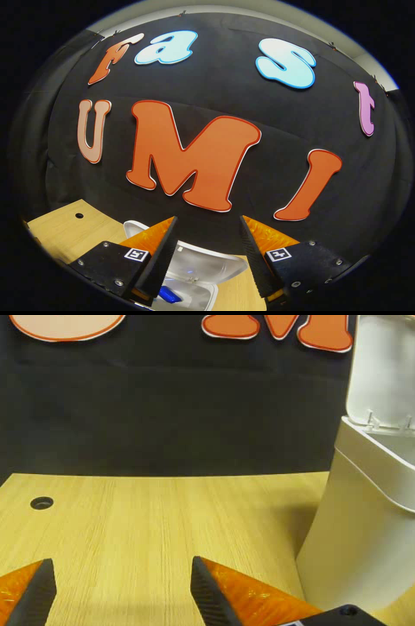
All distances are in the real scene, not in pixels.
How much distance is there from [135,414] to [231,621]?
52.8 centimetres

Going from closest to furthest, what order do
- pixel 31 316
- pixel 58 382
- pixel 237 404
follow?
pixel 31 316 → pixel 58 382 → pixel 237 404

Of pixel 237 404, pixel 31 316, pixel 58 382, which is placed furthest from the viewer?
pixel 237 404

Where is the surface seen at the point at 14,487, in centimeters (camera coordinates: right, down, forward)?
(-45.1, 5.7, 56.2)

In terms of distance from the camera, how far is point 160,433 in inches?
23.52

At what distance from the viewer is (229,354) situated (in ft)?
1.712

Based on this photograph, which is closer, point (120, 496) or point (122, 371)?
point (122, 371)

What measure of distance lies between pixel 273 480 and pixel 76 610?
0.576 meters

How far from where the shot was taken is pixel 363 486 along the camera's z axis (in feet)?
1.028

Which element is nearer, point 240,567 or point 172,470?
point 240,567

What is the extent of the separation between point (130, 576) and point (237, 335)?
53.0cm

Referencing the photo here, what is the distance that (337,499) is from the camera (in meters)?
0.386

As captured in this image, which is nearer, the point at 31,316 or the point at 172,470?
the point at 31,316

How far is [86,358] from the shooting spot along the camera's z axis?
0.464 m

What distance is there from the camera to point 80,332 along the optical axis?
0.425m

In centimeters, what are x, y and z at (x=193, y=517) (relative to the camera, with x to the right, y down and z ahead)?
(-2.6, 11.0, 59.1)

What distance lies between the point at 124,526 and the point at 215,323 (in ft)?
1.579

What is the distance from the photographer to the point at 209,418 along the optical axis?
599 millimetres

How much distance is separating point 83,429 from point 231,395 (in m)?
0.324

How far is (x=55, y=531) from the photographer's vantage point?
47.9 cm

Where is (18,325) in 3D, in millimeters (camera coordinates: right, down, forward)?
(-337, -314, 380)

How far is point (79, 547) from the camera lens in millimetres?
458

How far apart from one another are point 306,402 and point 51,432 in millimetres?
584
